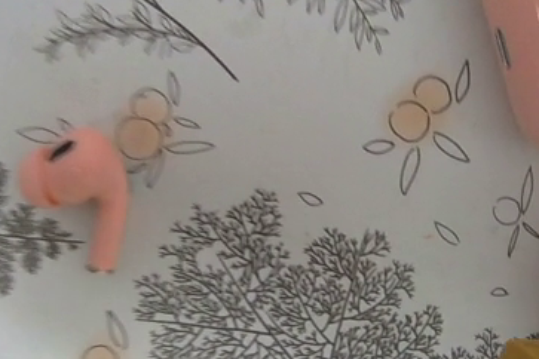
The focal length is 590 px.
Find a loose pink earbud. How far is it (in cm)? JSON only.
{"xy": [76, 187], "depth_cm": 12.1}
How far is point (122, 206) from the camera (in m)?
0.131
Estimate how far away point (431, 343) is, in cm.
13.8
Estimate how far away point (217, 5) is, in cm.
13.0
